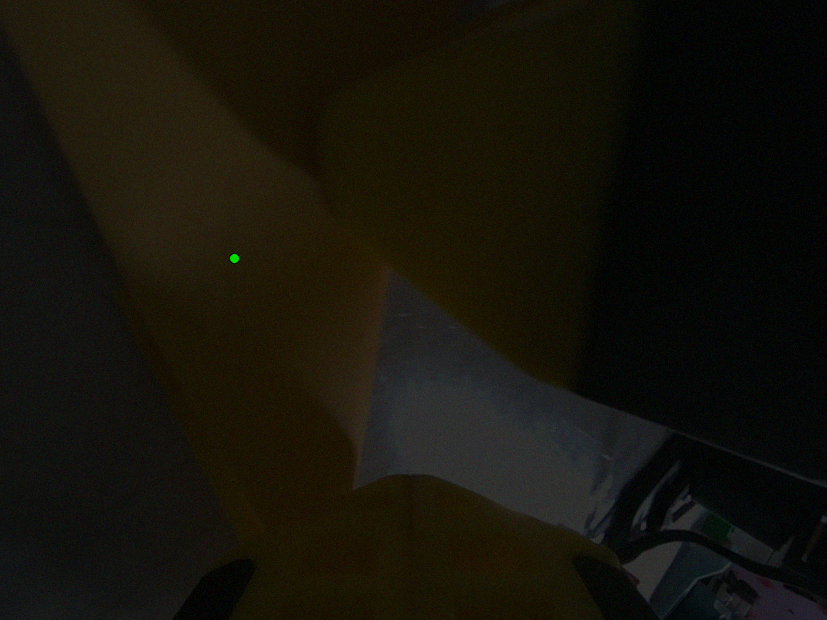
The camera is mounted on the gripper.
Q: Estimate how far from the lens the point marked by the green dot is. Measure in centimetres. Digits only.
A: 6.4
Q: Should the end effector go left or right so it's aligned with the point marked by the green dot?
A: left
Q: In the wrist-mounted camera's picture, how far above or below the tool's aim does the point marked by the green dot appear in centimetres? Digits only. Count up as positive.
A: 5.0
